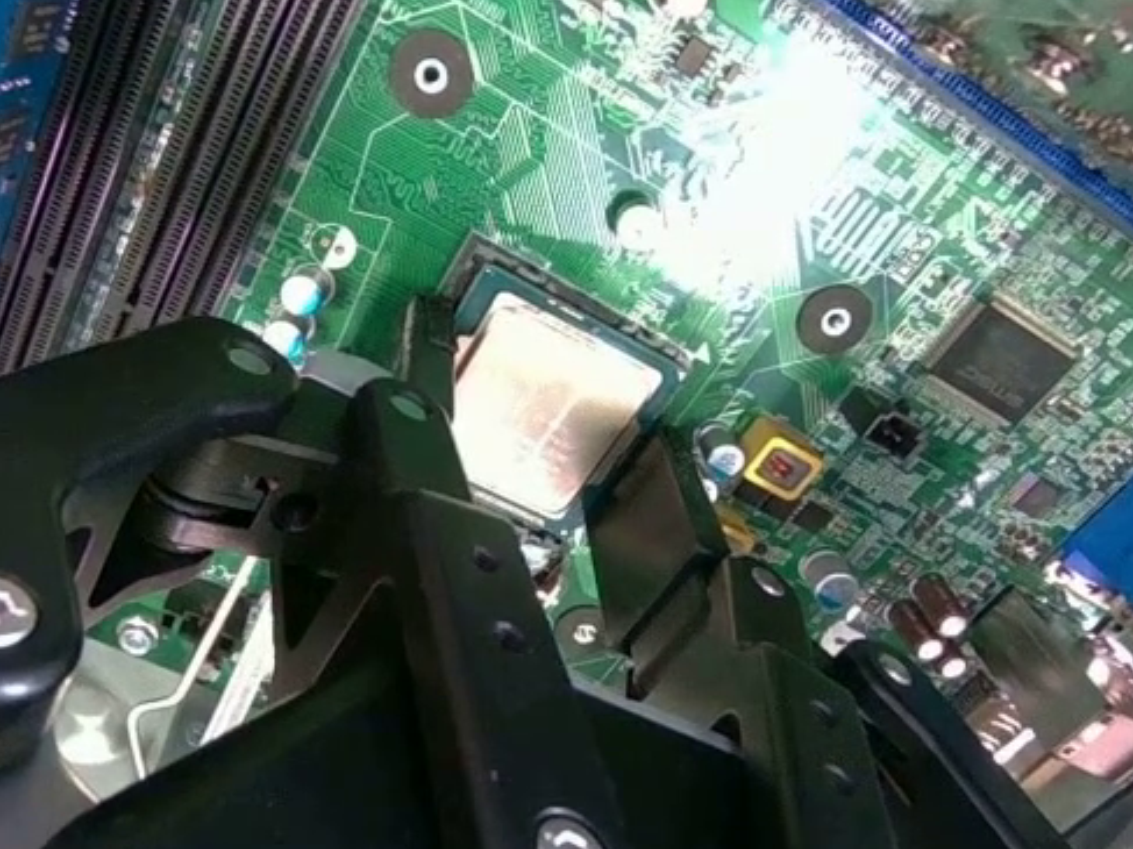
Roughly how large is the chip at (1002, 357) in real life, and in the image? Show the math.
True size ≈ 1.7 cm
Edges: (968, 406), (1030, 319)
Size in pixels = √((1030 − 968)² + (406 − 319)²) = 107 px
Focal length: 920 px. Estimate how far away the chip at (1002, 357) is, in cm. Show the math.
Depth = focal length × true size ÷ size in pixels = 920 × 1.7 ÷ 107 = 14.6 cm
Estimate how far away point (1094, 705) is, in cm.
15.2
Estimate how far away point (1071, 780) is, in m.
0.154
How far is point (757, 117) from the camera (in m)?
0.135
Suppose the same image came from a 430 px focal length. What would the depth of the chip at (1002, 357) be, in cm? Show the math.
Depth = focal length × true size ÷ size in pixels = 430 × 1.7 ÷ 107 = 6.8 cm
